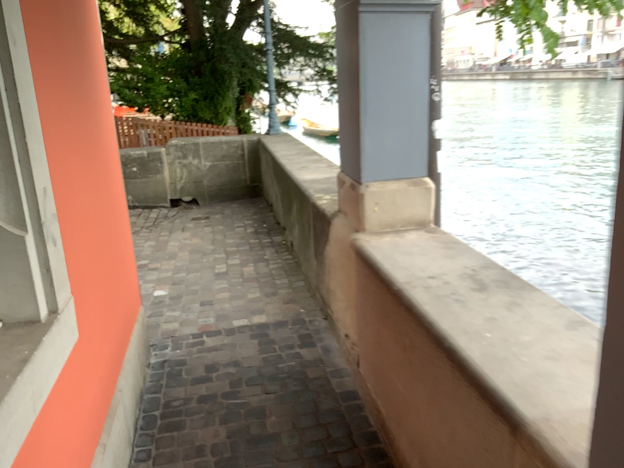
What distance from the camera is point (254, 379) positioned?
8.58ft

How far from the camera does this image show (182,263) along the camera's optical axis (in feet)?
14.6

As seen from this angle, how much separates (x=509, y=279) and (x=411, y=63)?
43.9 inches

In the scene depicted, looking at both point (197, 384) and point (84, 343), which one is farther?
point (197, 384)

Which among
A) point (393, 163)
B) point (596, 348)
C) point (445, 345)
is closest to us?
point (596, 348)

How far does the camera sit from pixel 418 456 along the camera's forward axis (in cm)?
171

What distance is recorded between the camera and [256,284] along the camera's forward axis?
3.89 metres

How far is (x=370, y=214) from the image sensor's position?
250cm

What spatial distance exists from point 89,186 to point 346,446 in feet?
4.51

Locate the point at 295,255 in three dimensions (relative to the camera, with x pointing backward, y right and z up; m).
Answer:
(-4.15, -0.12, -0.17)

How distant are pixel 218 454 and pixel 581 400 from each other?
4.60ft

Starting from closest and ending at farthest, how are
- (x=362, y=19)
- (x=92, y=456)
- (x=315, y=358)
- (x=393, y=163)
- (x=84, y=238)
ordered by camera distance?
(x=92, y=456), (x=84, y=238), (x=362, y=19), (x=393, y=163), (x=315, y=358)

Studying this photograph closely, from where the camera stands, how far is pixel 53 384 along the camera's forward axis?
4.68 feet

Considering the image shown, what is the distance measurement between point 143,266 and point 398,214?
263 centimetres

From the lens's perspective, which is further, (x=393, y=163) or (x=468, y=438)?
(x=393, y=163)

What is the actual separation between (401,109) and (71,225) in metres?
1.46

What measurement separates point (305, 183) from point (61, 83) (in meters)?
2.02

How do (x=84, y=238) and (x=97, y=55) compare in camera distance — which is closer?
(x=84, y=238)

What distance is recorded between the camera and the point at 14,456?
1.12m

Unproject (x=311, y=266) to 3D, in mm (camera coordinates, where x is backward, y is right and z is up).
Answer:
(-3447, -7, -201)

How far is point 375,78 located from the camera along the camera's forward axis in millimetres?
2345

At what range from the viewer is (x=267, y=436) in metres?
2.19

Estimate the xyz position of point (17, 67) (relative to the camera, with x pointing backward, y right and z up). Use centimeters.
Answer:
(-140, -75, 42)
